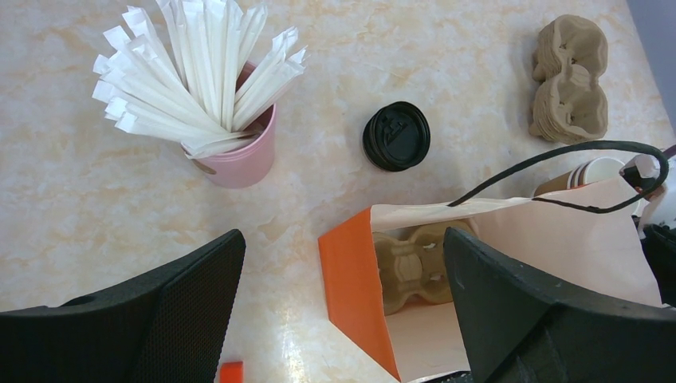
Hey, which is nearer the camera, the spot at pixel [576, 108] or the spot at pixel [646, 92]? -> The spot at pixel [576, 108].
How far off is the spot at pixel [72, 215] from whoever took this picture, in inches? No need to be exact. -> Roughly 17 inches.
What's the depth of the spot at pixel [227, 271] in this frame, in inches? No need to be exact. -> Roughly 5 inches.
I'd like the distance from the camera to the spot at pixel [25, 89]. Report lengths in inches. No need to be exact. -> Roughly 17 inches.
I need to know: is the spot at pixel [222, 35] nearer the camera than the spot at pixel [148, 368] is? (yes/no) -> No.
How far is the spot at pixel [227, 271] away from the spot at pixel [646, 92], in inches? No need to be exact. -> Roughly 34 inches.
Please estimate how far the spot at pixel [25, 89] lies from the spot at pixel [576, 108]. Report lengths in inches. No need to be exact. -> Roughly 32 inches.
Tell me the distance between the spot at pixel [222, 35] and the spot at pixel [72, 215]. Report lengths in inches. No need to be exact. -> Roughly 12 inches.
